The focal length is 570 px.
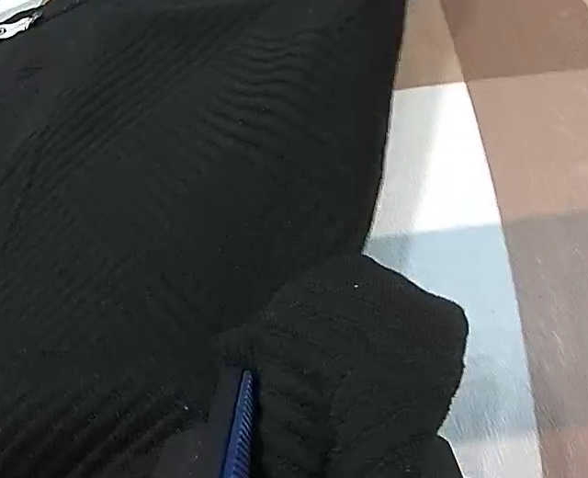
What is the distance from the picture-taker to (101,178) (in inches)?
8.48

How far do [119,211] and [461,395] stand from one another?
13.7 cm

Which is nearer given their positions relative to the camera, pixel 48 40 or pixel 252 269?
pixel 252 269

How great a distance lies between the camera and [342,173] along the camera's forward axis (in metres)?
0.182

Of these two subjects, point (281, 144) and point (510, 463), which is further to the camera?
point (281, 144)

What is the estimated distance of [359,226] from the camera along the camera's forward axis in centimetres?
17.2

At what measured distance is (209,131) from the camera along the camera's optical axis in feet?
0.679

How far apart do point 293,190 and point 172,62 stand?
4.21 inches

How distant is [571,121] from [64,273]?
19.3 cm

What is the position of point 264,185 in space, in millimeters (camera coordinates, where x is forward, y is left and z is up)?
(186, 10, 18)

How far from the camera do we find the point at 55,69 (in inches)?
11.02

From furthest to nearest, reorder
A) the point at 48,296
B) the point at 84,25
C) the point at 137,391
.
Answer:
the point at 84,25
the point at 48,296
the point at 137,391

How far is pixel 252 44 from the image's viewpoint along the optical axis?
231 mm

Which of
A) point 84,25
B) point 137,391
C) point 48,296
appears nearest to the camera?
point 137,391

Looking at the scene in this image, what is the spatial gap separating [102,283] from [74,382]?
0.040 m

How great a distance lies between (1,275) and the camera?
0.204 m

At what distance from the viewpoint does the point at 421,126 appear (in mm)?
194

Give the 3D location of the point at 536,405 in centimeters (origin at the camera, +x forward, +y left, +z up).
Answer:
(13.0, -6.2, -4.3)

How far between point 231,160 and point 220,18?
96 millimetres

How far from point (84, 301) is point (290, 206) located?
8.0cm

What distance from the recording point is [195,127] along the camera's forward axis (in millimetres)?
213

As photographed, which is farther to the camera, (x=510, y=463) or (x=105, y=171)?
(x=105, y=171)

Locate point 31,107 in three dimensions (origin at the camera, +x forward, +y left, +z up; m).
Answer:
(0.265, 0.138, 0.070)
